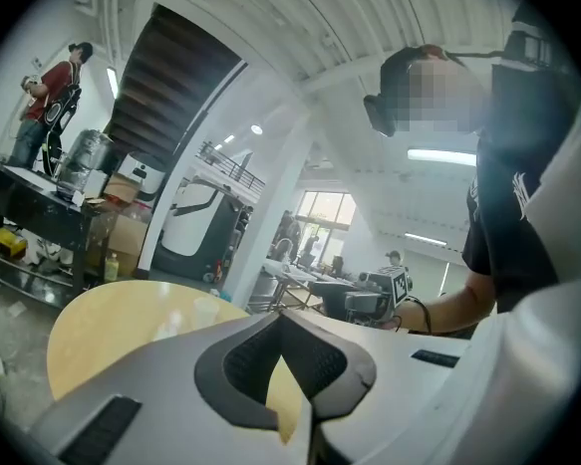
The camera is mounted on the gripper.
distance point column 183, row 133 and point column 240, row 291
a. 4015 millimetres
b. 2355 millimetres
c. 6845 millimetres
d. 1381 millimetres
b

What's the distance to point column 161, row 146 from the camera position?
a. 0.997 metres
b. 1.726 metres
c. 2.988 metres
b

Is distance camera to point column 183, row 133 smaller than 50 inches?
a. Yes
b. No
b

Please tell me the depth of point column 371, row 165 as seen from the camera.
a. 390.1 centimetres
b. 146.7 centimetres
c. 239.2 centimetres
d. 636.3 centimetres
c

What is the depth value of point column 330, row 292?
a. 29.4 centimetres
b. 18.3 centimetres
a

